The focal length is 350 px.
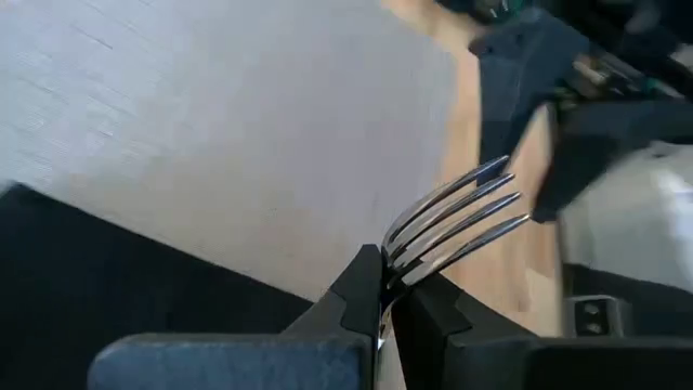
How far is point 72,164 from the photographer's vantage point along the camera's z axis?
7.93 inches

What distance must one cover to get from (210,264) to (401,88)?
10.42 inches

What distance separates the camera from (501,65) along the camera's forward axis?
0.16 m

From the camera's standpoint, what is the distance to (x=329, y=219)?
10.68 inches

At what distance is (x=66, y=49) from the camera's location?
22.3 cm

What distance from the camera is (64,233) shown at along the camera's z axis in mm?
177

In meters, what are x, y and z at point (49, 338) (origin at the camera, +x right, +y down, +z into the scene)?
(-0.135, 0.063, 0.156)

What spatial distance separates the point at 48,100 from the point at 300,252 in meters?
0.18

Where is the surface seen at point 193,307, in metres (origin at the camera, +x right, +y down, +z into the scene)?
(-0.084, 0.059, 0.188)

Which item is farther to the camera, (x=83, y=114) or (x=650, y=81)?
(x=83, y=114)

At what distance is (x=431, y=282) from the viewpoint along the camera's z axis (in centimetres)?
7.8

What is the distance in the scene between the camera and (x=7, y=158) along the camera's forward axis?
0.19 metres

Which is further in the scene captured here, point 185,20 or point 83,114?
point 185,20

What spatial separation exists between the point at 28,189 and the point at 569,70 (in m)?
0.28

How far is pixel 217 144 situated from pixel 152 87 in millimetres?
58

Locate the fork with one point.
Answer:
(455, 221)

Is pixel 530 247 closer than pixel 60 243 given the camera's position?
No

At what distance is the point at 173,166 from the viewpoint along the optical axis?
22.9 centimetres
